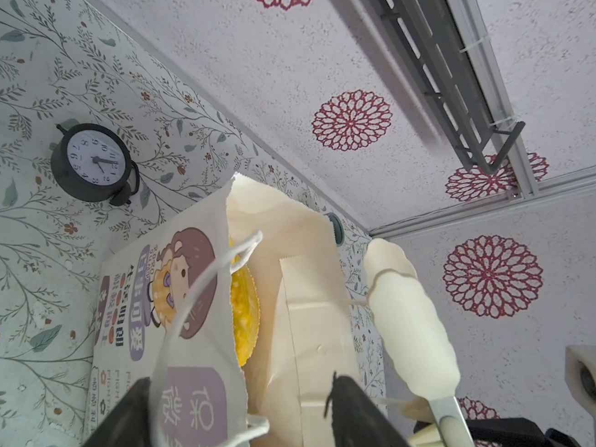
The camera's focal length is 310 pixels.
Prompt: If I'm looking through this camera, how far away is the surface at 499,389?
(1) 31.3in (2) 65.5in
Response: 1

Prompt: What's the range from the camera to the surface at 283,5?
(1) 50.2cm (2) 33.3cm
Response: 1

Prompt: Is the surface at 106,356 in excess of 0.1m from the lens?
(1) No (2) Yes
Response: 2

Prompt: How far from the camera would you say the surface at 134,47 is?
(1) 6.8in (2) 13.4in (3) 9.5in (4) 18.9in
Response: 4

